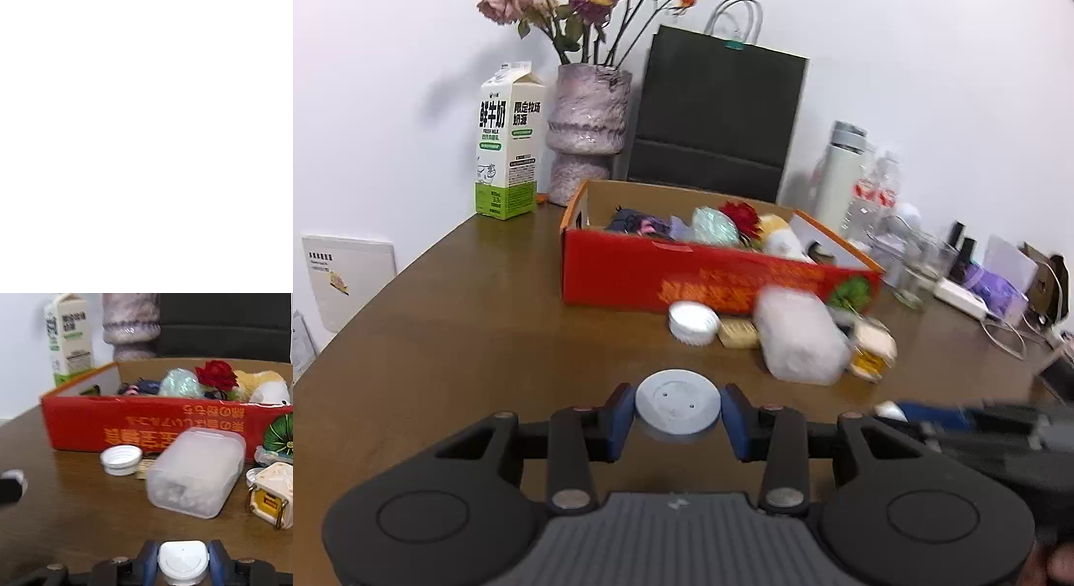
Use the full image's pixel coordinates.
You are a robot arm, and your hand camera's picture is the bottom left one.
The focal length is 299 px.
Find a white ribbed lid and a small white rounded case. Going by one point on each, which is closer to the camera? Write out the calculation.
White ribbed lid: pixel (120, 459), depth ≈ 29.8 cm
Small white rounded case: pixel (182, 563), depth ≈ 12.3 cm
Comparison: 12.3 < 29.8
Closer: small white rounded case
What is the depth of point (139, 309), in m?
0.532
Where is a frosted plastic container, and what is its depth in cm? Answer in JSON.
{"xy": [195, 472], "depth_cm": 23.4}
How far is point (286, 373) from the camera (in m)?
0.453
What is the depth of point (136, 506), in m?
0.256
